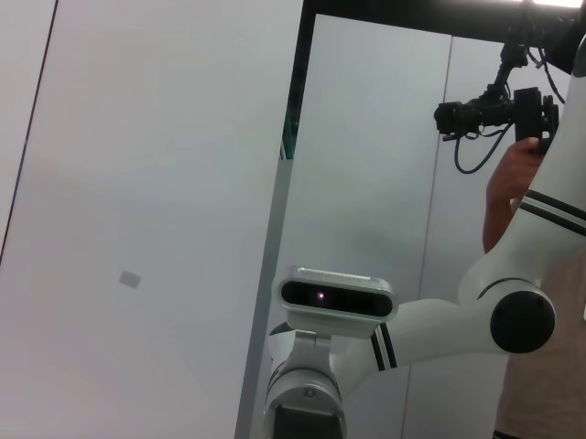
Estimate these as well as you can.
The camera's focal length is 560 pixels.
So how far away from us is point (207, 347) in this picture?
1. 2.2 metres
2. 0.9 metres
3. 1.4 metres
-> 2
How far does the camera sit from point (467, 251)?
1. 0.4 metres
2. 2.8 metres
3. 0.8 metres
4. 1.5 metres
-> 4
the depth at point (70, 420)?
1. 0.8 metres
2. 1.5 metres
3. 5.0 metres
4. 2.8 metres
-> 1
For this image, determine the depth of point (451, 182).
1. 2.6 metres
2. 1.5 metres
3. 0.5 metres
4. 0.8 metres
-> 2
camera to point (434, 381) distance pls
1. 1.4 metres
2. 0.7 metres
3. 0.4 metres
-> 1
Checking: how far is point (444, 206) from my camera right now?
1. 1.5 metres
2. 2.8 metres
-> 1
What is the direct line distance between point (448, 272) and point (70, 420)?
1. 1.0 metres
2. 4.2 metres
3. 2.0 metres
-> 1
